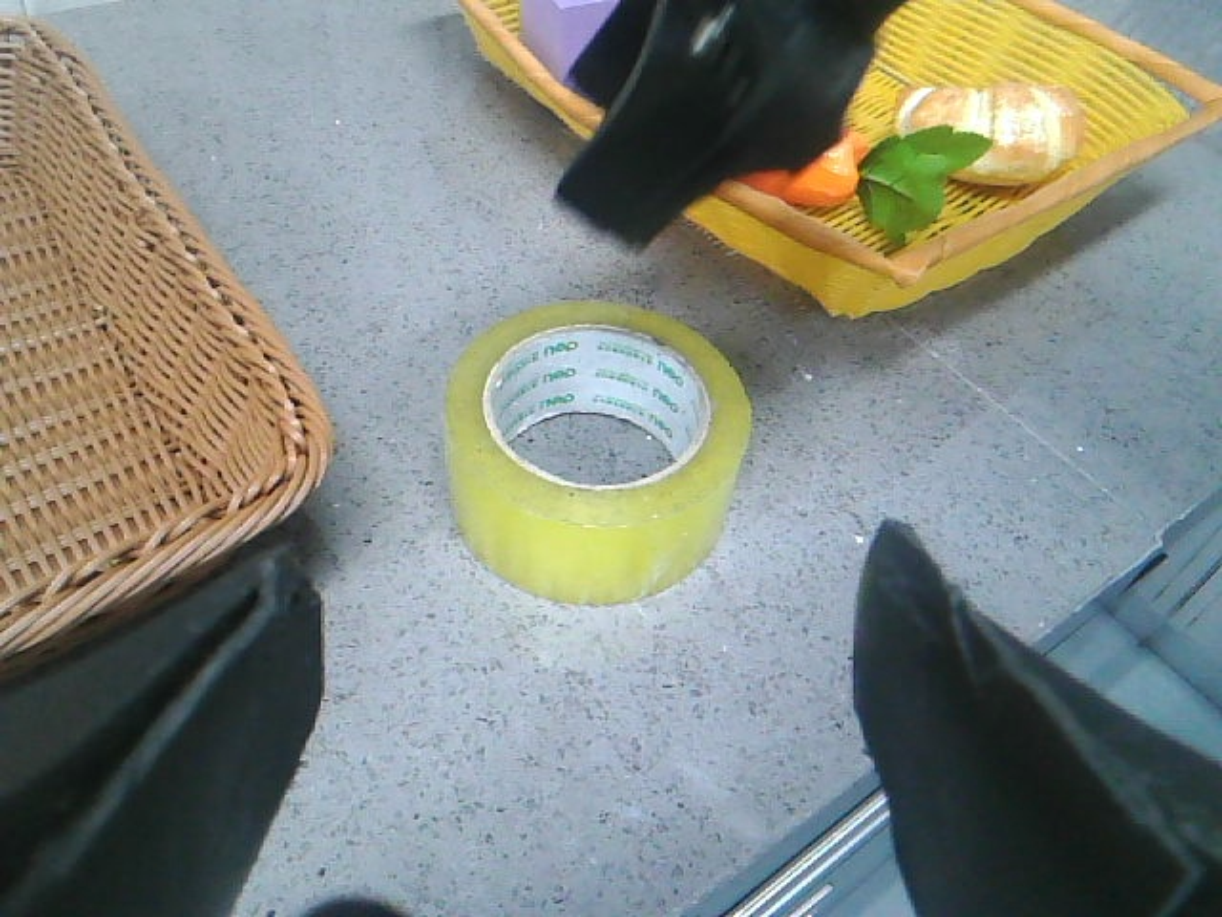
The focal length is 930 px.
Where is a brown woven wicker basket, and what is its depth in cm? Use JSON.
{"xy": [167, 430], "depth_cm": 35.1}
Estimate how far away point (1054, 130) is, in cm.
47.9
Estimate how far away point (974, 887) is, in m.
0.086
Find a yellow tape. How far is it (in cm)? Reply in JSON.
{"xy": [569, 543], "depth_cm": 30.5}
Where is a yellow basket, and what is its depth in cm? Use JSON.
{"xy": [940, 42], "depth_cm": 58.7}
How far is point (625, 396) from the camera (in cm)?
38.6
